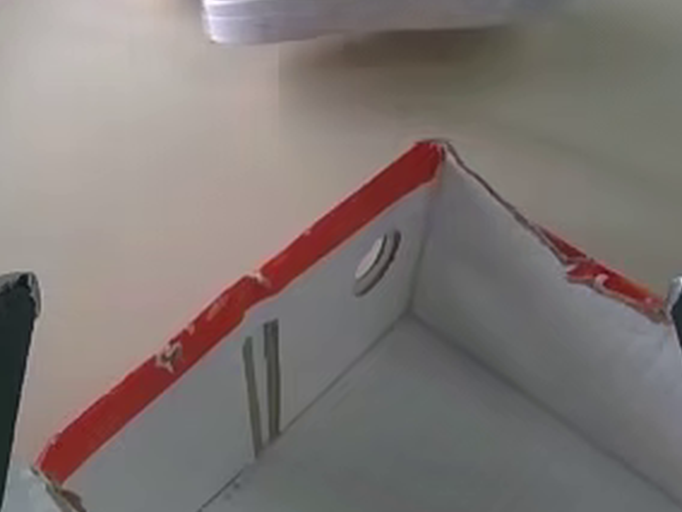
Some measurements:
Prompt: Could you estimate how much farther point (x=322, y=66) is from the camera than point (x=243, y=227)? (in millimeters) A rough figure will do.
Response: Around 60 mm.

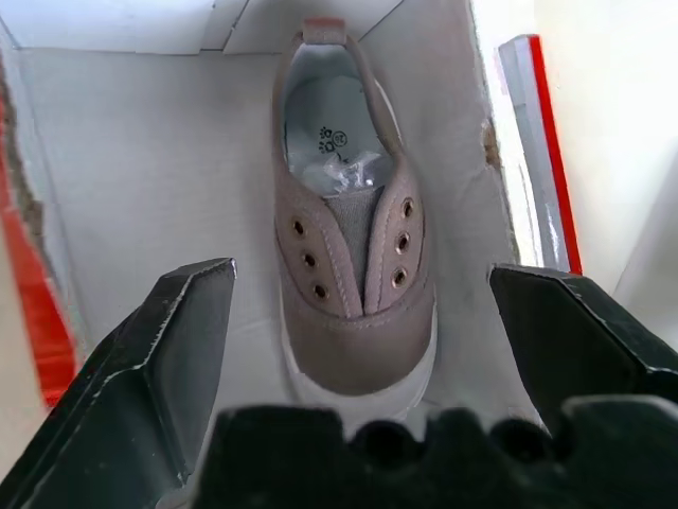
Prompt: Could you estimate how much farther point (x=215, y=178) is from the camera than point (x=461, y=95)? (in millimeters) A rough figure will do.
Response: Around 33 mm.

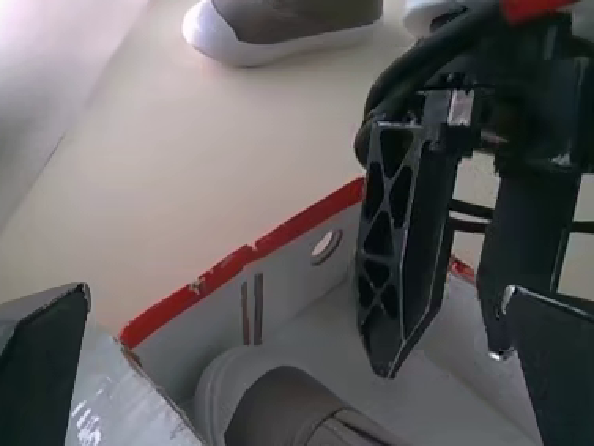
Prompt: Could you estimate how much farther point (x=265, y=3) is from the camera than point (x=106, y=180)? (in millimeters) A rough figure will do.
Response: Around 78 mm.

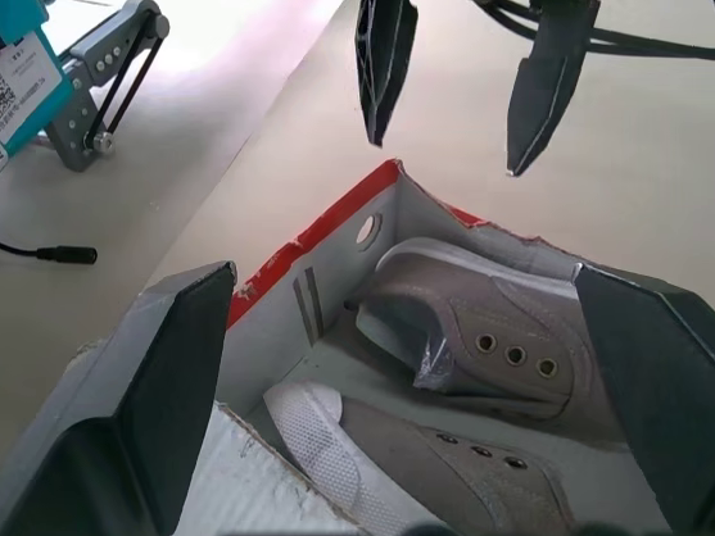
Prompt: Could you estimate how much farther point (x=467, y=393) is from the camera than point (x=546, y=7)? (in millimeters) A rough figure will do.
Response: Around 43 mm.

